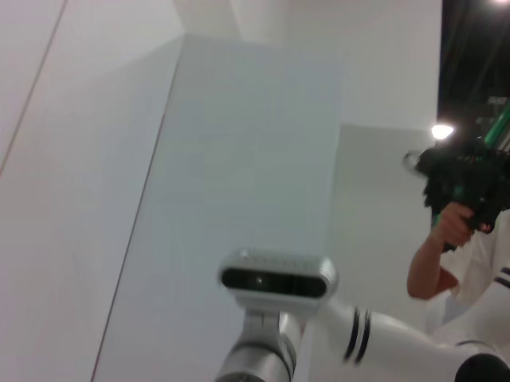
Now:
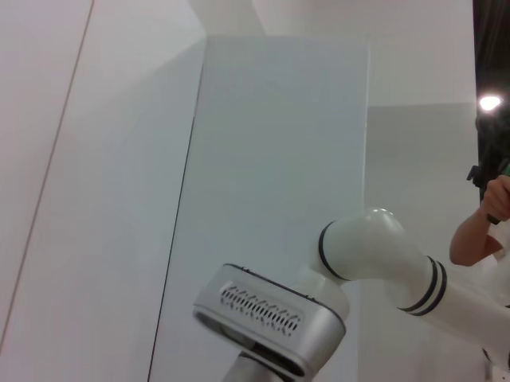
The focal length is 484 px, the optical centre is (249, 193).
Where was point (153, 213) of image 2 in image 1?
[112, 213]
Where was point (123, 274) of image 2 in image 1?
[74, 276]
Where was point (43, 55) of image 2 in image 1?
[13, 36]
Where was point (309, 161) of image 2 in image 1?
[278, 174]
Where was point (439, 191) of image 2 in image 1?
[393, 212]
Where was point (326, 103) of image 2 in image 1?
[299, 117]
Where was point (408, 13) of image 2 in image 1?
[379, 36]
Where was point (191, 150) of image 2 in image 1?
[157, 150]
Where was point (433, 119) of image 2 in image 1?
[393, 142]
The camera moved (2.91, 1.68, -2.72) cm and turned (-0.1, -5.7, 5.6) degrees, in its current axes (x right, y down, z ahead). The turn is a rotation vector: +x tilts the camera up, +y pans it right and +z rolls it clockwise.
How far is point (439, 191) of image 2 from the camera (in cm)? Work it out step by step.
Match in image 1: (393, 212)
Lens distortion: small
Without the rotation = (393, 212) rotated by (0.1, 5.7, -5.6) degrees = (448, 195)
Shift in x = 448 - 439 = 9 px, too small to triangulate
Depth by eye ≈ 190.6 cm
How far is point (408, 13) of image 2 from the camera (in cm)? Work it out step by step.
Match in image 1: (379, 36)
Lens distortion: small
Without the rotation = (379, 36) rotated by (0.1, 5.7, -5.6) degrees = (415, 15)
Shift in x = 415 - 408 = 7 px, too small to triangulate
Depth by eye ≈ 221.1 cm
